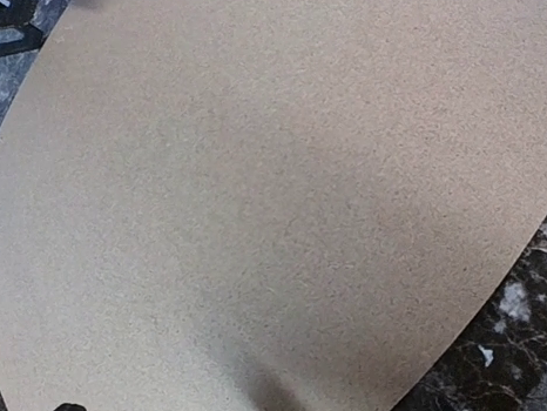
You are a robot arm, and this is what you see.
<question>How far back from the lens is the spot at pixel (510,184) (centimeters)? A rough figure will do.</question>
<answer>The depth is 10 cm.</answer>
<question>From where the camera stands, is the spot at pixel (546,199) or the spot at pixel (18,382) closer?</question>
<answer>Pretty sure it's the spot at pixel (546,199).</answer>
<question>depth from camera for the spot at pixel (460,183)
Answer in centimeters. A rough figure will do.</question>
<answer>The depth is 10 cm.</answer>
